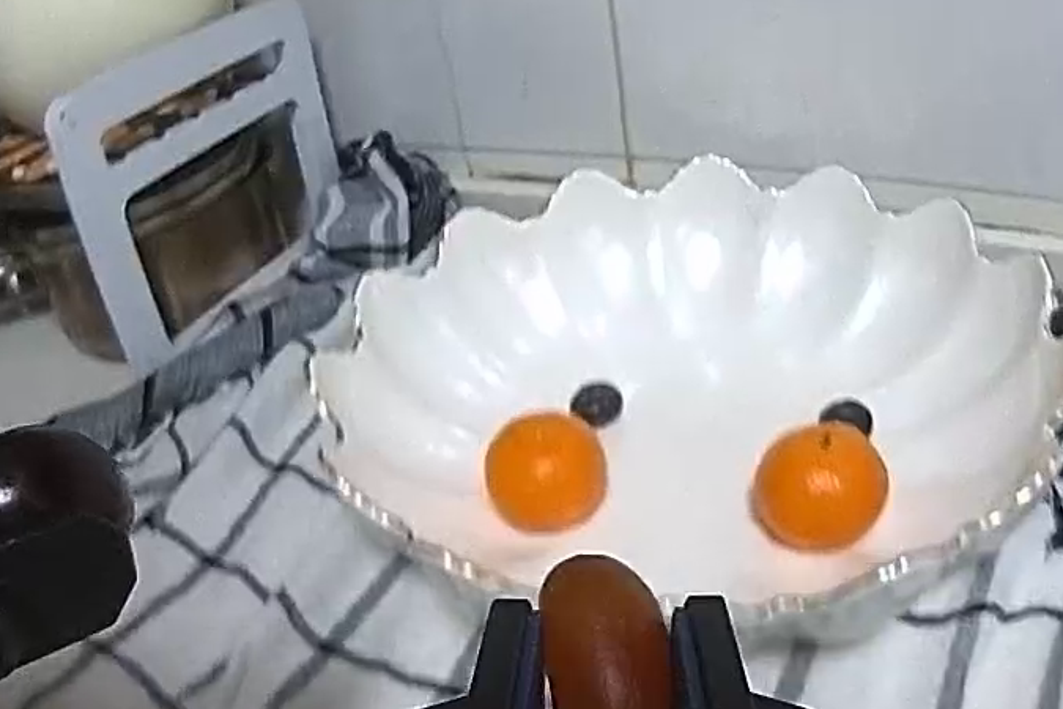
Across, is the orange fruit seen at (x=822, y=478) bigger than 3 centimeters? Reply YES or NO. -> YES
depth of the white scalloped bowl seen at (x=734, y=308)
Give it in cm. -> It's roughly 45.0 centimeters from the lens.
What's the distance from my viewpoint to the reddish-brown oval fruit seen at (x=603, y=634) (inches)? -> Approximately 4.6 inches.
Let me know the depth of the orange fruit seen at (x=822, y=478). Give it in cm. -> Close to 31.6 centimeters.
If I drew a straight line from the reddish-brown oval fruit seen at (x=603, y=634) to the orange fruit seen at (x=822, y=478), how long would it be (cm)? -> They're about 21.1 centimeters apart.
